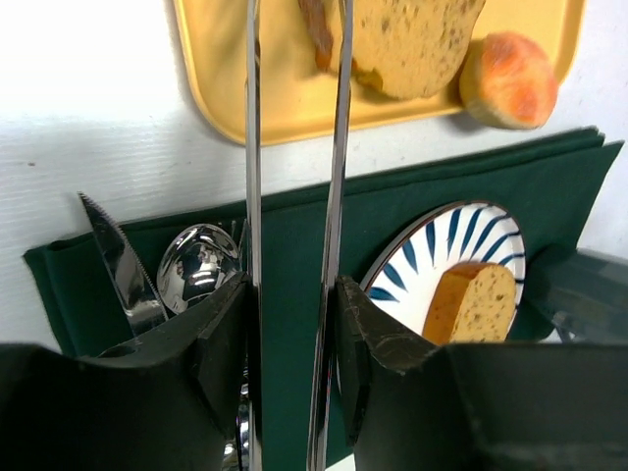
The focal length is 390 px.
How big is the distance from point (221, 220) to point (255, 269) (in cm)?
4.8

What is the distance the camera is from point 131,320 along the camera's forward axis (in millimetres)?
179

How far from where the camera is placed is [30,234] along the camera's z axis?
0.162 m

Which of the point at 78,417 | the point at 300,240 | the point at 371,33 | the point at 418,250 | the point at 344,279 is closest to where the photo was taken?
the point at 78,417

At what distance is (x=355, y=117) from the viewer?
22.4 centimetres

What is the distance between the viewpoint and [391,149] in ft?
0.814

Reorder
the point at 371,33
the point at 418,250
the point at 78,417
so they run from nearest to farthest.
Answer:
the point at 78,417 < the point at 371,33 < the point at 418,250

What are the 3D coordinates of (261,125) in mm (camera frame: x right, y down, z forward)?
(-23, -58, 196)

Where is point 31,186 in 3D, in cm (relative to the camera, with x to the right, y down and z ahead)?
(-11.3, -2.2, 15.7)

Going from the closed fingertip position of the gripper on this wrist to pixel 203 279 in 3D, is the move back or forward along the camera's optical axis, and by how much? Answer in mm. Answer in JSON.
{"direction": "forward", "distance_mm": 27}

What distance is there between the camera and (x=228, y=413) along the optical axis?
0.349 feet

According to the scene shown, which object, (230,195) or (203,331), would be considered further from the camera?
(230,195)

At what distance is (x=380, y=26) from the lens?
7.52 inches

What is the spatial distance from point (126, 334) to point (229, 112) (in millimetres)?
117

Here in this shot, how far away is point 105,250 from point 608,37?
428 millimetres

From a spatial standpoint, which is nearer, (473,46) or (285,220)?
(285,220)

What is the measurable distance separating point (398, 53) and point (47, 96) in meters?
0.164

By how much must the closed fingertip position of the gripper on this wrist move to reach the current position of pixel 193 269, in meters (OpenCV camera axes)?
(-0.045, -0.003, 0.023)

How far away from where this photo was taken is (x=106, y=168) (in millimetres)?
169

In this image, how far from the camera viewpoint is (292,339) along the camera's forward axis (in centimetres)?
24.5

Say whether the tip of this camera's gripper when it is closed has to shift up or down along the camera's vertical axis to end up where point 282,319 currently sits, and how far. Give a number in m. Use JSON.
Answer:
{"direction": "down", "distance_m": 0.032}

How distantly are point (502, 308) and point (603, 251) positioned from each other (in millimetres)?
269

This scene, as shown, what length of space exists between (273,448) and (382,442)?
238 mm

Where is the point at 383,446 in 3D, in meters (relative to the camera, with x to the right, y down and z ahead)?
(0.013, 0.035, 0.065)

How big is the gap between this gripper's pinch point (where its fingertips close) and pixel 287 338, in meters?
0.104

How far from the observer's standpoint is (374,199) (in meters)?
0.231

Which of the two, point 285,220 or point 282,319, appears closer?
point 285,220
